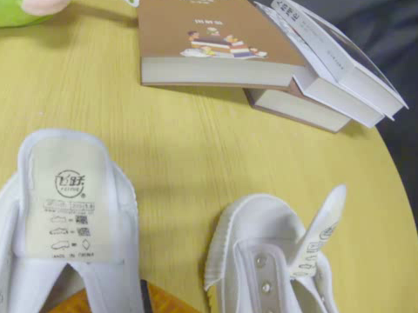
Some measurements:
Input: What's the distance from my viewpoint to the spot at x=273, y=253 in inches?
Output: 5.7
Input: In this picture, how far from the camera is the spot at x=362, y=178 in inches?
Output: 15.2
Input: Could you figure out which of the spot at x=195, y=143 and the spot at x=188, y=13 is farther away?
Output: spot at x=188, y=13
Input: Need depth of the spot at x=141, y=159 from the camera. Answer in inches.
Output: 8.8
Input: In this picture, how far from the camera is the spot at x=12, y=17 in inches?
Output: 7.7
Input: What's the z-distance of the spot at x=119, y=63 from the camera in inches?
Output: 10.7
